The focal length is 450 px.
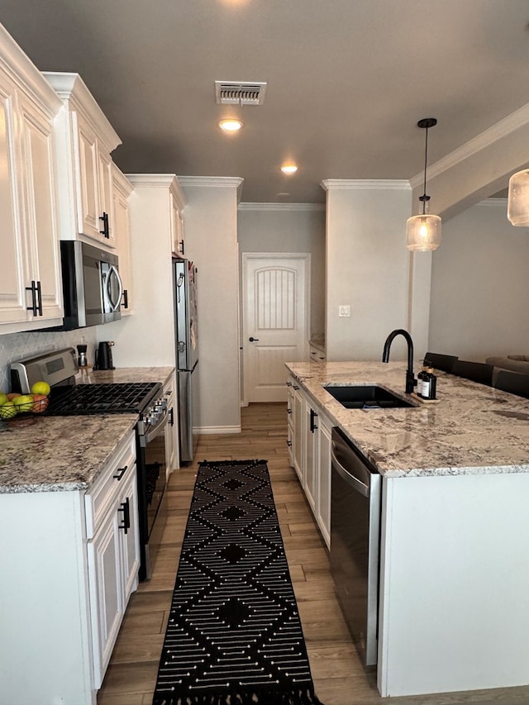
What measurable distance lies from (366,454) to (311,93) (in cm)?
213

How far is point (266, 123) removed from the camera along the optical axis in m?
3.02

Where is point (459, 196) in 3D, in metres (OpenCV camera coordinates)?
(1.62, -1.30, 3.71)

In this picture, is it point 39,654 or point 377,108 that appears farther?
point 377,108

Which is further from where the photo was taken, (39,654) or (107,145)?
(107,145)

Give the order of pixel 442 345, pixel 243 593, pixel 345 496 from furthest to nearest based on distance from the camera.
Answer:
pixel 442 345, pixel 243 593, pixel 345 496

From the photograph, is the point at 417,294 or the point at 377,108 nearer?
the point at 377,108

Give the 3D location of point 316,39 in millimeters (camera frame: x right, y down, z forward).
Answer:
(240, -1454, 2072)

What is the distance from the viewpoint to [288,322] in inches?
245

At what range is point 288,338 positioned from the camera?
6.23 m

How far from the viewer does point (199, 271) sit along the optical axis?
4586mm

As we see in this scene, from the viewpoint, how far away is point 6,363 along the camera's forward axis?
2178 mm

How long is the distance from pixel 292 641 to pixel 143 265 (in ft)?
9.10

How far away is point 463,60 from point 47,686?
3.21m

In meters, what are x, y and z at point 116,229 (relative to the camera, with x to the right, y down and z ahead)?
(-0.99, -0.82, 2.97)

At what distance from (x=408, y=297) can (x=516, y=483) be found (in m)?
3.48

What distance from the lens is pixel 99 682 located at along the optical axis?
150cm

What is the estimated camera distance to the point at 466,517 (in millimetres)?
1522

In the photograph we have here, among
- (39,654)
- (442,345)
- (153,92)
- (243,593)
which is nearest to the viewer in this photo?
(39,654)

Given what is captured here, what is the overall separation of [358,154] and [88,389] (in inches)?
111

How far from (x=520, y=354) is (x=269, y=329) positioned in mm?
3327

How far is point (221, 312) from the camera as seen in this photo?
4.63 metres

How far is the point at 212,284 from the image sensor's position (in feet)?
15.1
